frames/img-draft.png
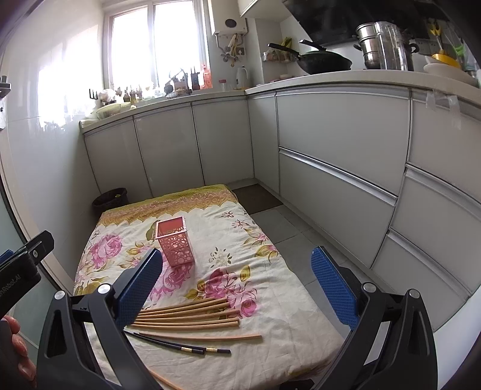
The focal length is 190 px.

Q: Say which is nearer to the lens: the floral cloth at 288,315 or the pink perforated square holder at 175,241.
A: floral cloth
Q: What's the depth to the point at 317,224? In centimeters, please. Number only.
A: 86
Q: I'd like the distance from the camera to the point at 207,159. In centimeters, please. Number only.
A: 131
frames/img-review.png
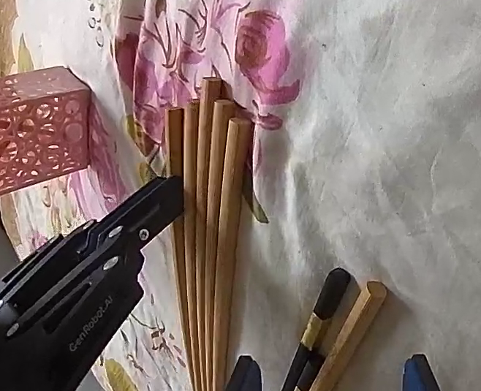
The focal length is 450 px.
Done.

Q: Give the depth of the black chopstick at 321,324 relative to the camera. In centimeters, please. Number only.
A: 17
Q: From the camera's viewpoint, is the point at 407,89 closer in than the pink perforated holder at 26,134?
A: Yes
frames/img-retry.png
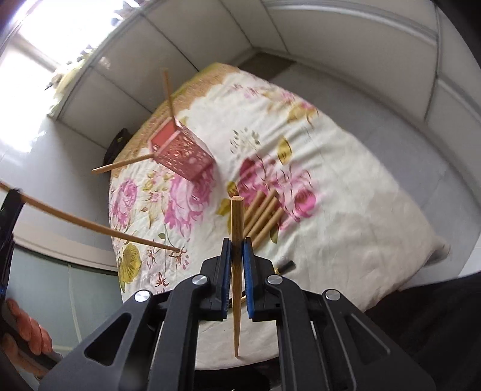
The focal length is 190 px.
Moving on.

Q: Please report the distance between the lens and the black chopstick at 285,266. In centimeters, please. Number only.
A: 22
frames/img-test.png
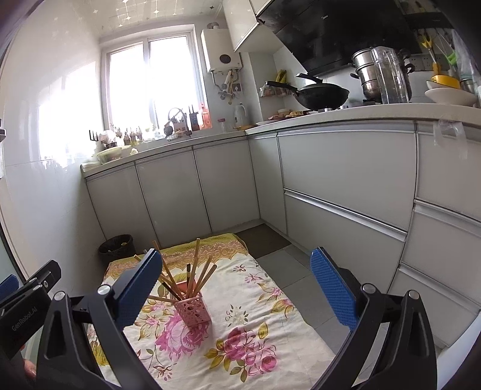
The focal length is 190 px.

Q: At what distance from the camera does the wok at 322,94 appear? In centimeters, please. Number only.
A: 77
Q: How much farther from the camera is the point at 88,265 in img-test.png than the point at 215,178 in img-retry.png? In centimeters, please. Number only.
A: 40
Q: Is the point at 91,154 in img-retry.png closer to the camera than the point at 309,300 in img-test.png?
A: No
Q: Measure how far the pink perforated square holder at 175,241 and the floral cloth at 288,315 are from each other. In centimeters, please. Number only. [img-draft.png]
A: 29
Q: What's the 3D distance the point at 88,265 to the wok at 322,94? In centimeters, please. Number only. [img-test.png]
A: 156
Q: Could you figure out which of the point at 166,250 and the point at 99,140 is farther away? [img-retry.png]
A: point at 99,140
